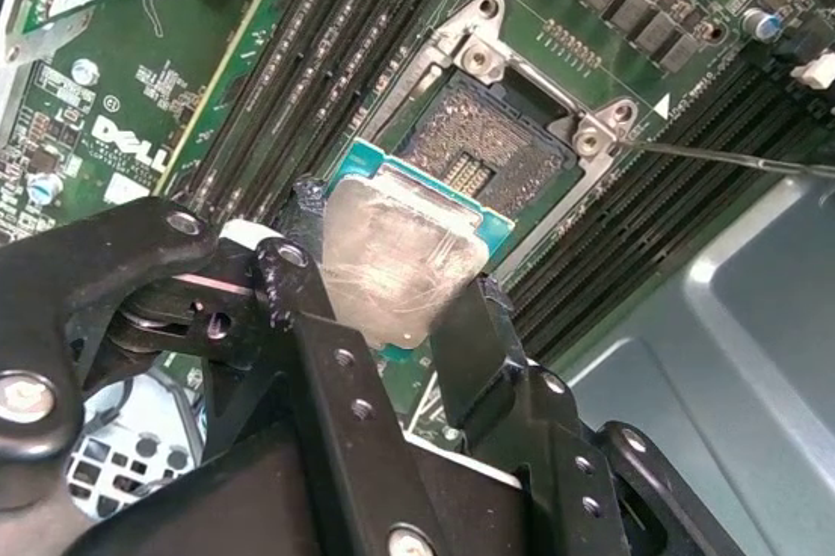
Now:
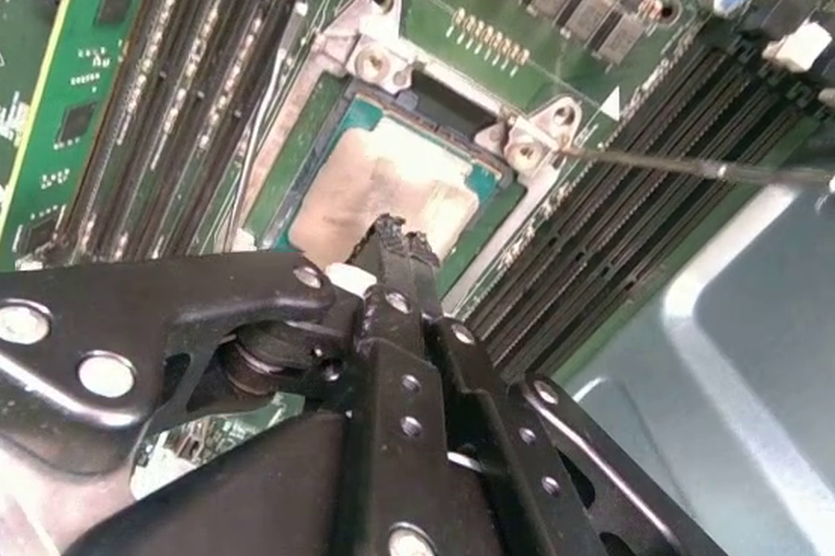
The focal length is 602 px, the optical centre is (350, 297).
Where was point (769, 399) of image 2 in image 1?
[773, 353]
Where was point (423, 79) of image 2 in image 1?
[513, 74]
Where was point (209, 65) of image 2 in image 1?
[341, 50]
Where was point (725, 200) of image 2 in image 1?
[745, 192]
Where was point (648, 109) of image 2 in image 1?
[692, 112]
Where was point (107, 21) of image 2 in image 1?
[277, 9]
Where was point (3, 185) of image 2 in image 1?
[141, 139]
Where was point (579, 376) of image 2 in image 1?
[609, 336]
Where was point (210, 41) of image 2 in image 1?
[344, 30]
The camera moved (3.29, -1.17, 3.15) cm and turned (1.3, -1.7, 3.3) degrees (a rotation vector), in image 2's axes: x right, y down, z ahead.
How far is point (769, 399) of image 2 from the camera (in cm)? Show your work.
Match in image 1: (773, 353)
Lens distortion: small
Corrected for the turn = (773, 353) rotated by (-1.3, 1.7, -3.3) degrees = (804, 343)
Disparity in y = 343 - 399 = -56 px
Pixels from centre = 343 - 297 = 46 px
Depth = (focal length * move down - pixels from centre * move ahead) / disparity = (602 * (-1.17) - 46 * 3.15) / (-56) = (-704.34 - 144.9) / (-56) = -849.24 / (-56) = 15.2 cm
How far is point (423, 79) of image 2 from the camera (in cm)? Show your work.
Match in image 1: (513, 74)
Lens distortion: small
Corrected for the turn = (513, 74) rotated by (-1.3, 1.7, -3.3) degrees = (518, 78)
Disparity in x = 518 - 423 = 95 px
Pixels from centre = 518 - 350 = 168 px
Depth = (focal length * move right - pixels from centre * move ahead) / disparity = (602 * 3.29 - 168 * 3.15) / 95 = (1980.58 - 529.2) / 95 = 1451.38 / 95 = 15.3 cm
